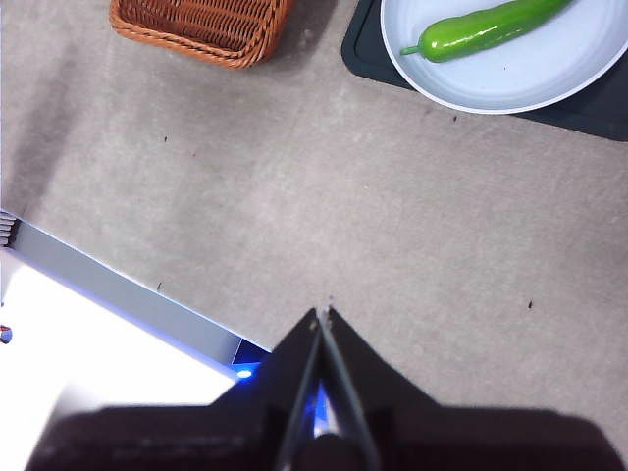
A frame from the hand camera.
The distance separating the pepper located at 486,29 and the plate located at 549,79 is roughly 6 centimetres.
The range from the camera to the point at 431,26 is 36 centimetres.
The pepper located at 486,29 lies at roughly 35 centimetres from the camera.
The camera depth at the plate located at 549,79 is 35 centimetres.
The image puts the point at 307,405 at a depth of 10 centimetres.
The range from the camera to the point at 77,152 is 52 centimetres.
